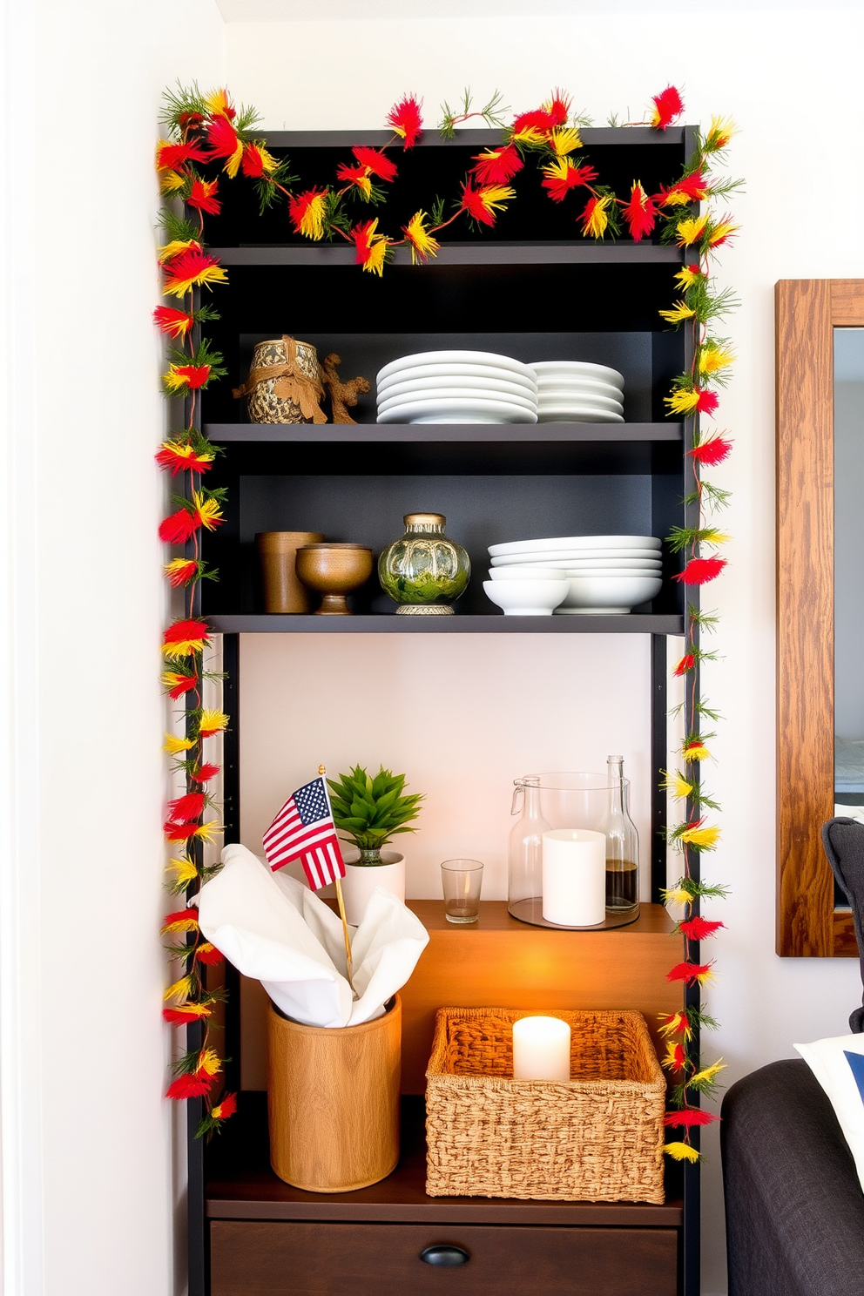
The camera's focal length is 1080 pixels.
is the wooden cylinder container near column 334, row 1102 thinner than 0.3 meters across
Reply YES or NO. YES.
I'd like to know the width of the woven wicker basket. Approx. 0.36 meters.
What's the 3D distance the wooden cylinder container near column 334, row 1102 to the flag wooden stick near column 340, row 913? Approx. 0.30 meters.
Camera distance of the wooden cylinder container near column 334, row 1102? Approx. 1.62 meters.
